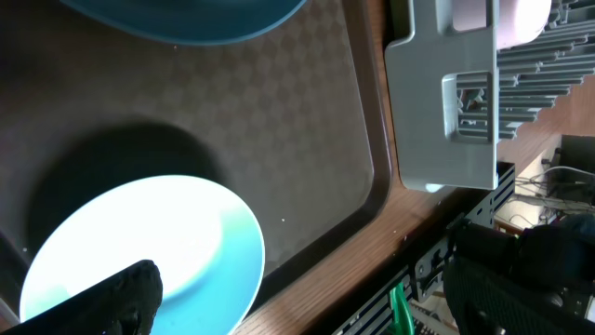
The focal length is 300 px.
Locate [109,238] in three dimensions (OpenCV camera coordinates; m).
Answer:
(-0.116, 0.043, 0.182)

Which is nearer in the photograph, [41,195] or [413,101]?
[41,195]

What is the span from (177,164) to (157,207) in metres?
0.03

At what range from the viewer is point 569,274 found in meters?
0.29

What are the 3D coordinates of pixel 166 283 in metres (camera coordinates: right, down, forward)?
(-0.092, 0.080, 0.208)

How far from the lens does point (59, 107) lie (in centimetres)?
16.0

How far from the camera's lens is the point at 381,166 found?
0.32 meters

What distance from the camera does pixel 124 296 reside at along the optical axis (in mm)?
77

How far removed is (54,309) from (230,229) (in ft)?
0.48

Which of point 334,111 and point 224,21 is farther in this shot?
point 334,111

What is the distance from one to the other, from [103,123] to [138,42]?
5.2cm

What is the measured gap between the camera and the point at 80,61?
0.16m

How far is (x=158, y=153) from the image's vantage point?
193mm

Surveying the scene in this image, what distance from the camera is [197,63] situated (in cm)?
19.7

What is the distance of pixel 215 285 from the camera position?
0.21 meters

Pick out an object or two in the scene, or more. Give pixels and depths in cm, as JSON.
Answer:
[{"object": "white bowl", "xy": [139, 219], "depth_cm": 19.1}]

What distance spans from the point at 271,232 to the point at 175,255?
0.08 meters

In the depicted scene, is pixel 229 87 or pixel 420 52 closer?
pixel 229 87
